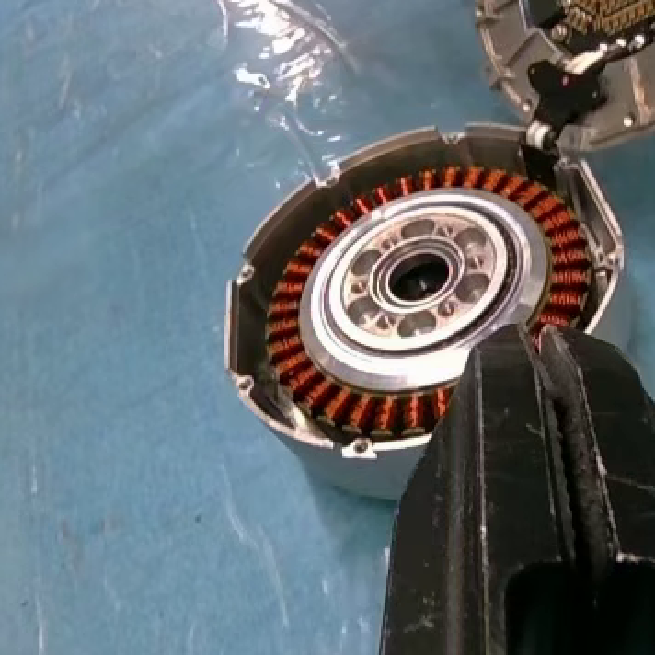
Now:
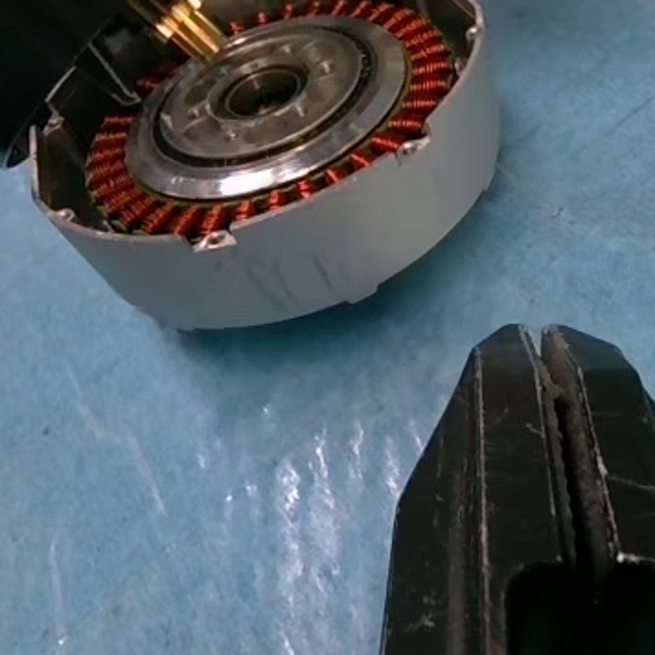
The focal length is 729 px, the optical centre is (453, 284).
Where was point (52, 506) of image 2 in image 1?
[195, 594]
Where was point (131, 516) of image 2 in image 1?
[259, 623]
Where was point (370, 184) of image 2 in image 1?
hidden
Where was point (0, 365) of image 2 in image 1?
[168, 443]
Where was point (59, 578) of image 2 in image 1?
out of view
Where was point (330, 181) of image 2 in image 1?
hidden
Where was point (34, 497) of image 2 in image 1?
[181, 580]
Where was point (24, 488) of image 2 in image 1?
[174, 569]
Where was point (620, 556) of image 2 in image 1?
on the gripper
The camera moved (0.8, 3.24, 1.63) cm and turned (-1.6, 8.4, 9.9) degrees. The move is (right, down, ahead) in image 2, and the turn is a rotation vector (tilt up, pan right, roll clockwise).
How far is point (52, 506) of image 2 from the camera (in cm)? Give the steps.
Match in image 1: (195, 594)
Lens distortion: small
Without the rotation = (195, 594) rotated by (1.6, -8.4, -9.9) degrees = (132, 639)
Disparity in y = 639 - 506 = 133 px
Pixels from centre = 639 - 284 = 355 px
Depth = (focal length * move down - pixels from centre * move ahead) / disparity = (729 * 3.24 - 355 * 1.63) / 133 = (2361.96 - 578.65) / 133 = 1783.31 / 133 = 13.4 cm
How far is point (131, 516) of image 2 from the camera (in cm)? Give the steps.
Match in image 1: (259, 623)
Lens distortion: small
Without the rotation = (259, 623) rotated by (1.6, -8.4, -9.9) degrees = (206, 652)
Disparity in y = 652 - 516 = 136 px
Pixels from centre = 652 - 284 = 368 px
Depth = (focal length * move down - pixels from centre * move ahead) / disparity = (729 * 3.24 - 368 * 1.63) / 136 = (2361.96 - 599.84) / 136 = 1762.12 / 136 = 13.0 cm
